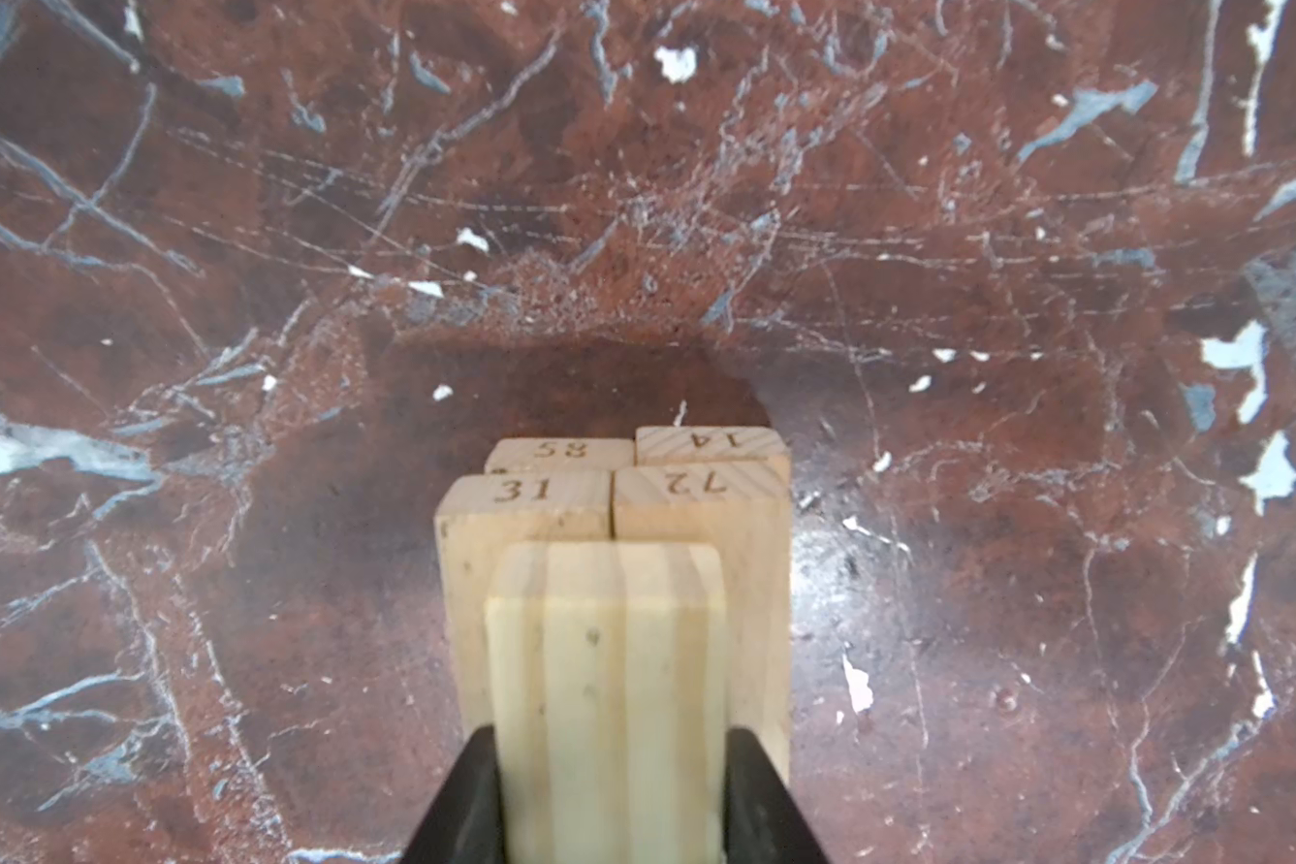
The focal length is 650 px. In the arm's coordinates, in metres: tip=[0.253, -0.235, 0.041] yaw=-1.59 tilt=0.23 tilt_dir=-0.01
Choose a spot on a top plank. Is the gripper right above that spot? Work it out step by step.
Top plank: at (610, 644)
Where the gripper would land: (617, 775)
Error right in the image ≈ 0.000 m
Error up in the image ≈ 0.025 m
Image right, in the arm's axes = (cos(yaw), sin(yaw)) = (cos(-1.59), sin(-1.59)) = (-0.019, -1.000)
Image up, in the arm's axes = (-sin(yaw), cos(yaw)) = (1.000, -0.019)
Move = error right · image right + error up · image up = 0.000 · (-0.019, -1.000) + 0.025 · (1.000, -0.019) = (0.025, 0.000) m
New position = tip + move = (0.253, -0.235) + (0.025, 0.000) = (0.278, -0.235) m
Length of the move = √(0.025² + 0.000²) = 0.025 m
Lined up (within 0.02 m)? 0.025 ≥ 0.02, so no
